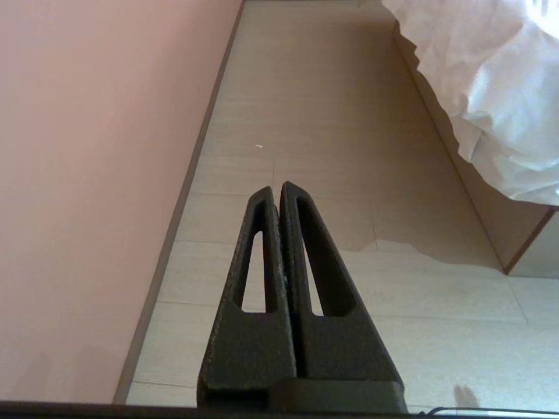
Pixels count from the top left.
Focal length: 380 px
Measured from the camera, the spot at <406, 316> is 91.3 cm away.
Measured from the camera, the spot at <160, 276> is 94.9 cm away.
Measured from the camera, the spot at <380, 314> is 91.3 cm away.
